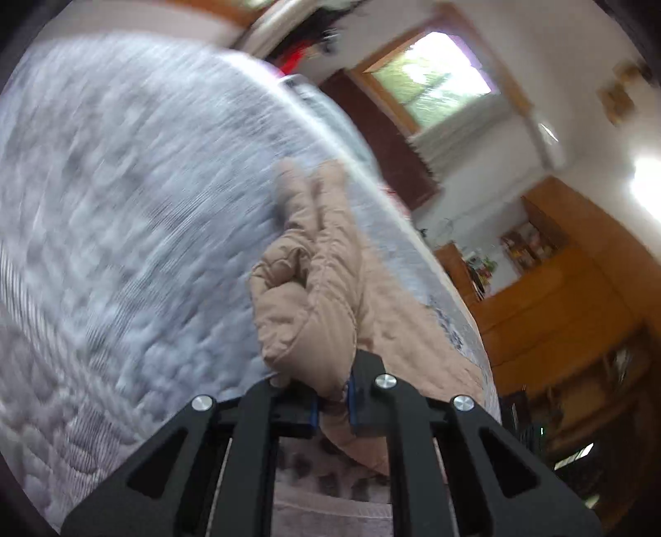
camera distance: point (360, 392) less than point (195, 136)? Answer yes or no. yes
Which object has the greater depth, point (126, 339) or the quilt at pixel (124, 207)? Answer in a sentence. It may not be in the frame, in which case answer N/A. The quilt at pixel (124, 207) is the more distant one.
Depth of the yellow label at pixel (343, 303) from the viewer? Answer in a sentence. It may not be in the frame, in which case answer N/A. N/A
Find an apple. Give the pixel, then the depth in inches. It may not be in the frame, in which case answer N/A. N/A
